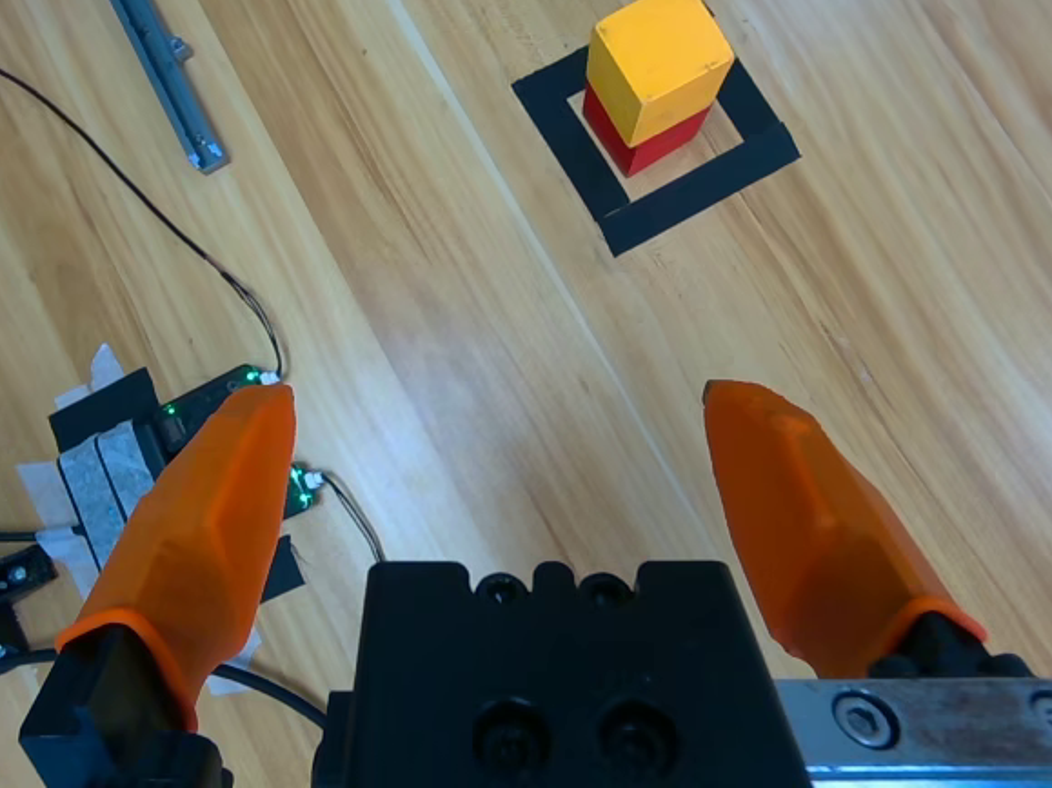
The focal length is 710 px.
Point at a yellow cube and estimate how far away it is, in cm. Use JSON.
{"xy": [660, 53], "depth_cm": 26.8}
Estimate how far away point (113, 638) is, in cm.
8.1
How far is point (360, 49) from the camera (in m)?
0.362
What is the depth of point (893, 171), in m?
0.336
